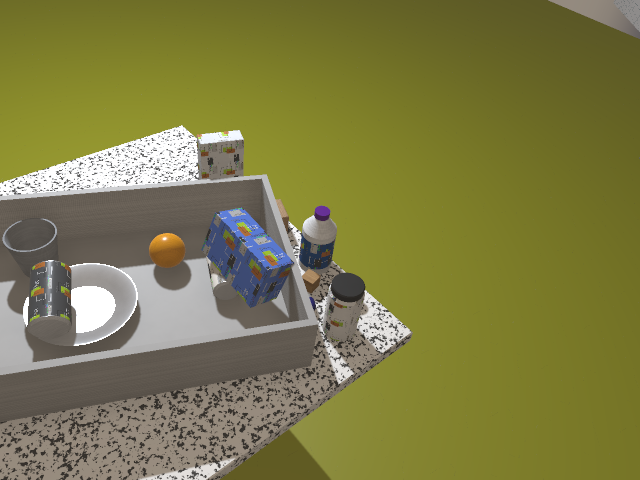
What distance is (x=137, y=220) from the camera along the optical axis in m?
1.144

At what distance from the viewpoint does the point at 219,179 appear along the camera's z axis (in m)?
1.140

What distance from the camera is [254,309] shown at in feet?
3.463

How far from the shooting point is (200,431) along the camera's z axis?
0.873 m

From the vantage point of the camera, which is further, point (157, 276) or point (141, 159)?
point (141, 159)

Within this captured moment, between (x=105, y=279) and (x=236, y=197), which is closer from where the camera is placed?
(x=105, y=279)

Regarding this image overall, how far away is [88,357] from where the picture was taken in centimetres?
80.9

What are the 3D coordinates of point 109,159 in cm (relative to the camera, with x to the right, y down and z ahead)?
(-50.6, -19.4, 133.9)

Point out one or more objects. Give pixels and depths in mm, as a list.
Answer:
- can (50, 300): 912 mm
- jar (343, 306): 954 mm

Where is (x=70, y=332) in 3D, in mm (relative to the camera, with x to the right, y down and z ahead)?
(-434, 161, 968)

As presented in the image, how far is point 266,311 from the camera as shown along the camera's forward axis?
1055 mm

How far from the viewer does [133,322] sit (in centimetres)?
100.3

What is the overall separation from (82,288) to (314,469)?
3.075 feet

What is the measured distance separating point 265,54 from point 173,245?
8.958 feet

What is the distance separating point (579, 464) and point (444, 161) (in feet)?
5.241

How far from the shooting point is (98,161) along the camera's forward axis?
1.329m

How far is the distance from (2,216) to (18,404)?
1.287ft

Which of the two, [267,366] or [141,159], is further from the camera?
[141,159]
